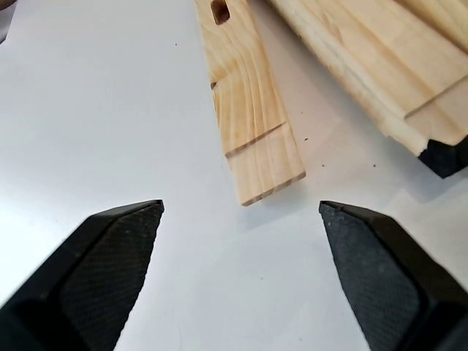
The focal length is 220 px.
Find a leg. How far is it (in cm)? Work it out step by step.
Location: (245, 110)
Edge pixels: (214, 104), (274, 85)
Size in pixels = √((274 − 214)² + (104 − 85)²) = 63 px
True size ≈ 3.5 cm
Distance from the camera = focal length × true size / size in pixels = 220 × 3.5 / 63 = 12.2 cm
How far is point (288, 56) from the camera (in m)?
0.140
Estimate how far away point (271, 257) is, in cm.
10.5
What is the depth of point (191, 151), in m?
0.143
